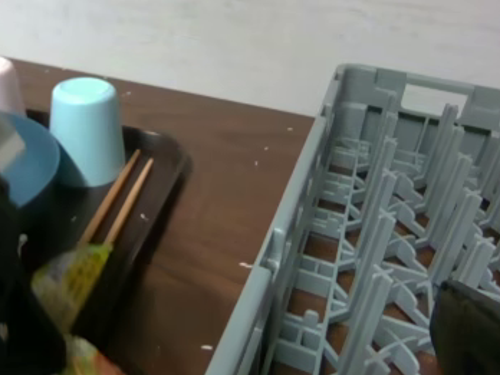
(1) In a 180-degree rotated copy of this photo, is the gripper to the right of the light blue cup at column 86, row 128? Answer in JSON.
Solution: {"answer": "no"}
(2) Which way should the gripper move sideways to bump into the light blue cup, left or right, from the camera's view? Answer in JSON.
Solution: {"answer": "left"}
